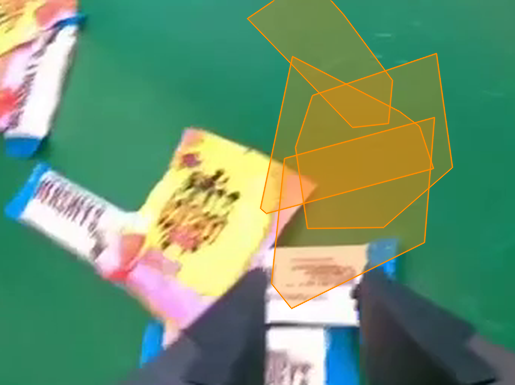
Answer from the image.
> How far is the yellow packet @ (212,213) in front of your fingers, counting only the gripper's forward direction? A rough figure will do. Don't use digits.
One hundred three millimetres.
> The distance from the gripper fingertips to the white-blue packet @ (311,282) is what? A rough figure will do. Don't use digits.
Seventy-eight millimetres.
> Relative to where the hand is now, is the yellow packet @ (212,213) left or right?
Left.
